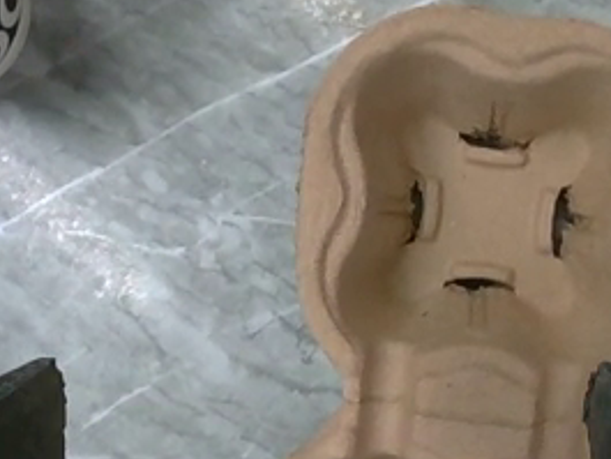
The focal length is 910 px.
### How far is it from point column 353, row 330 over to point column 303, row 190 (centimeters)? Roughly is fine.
4 centimeters

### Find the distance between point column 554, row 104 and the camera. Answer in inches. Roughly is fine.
10 inches

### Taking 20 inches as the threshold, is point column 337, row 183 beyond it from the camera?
nope

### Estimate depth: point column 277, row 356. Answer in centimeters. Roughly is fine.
32 centimeters

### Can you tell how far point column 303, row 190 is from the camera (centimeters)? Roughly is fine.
25 centimeters

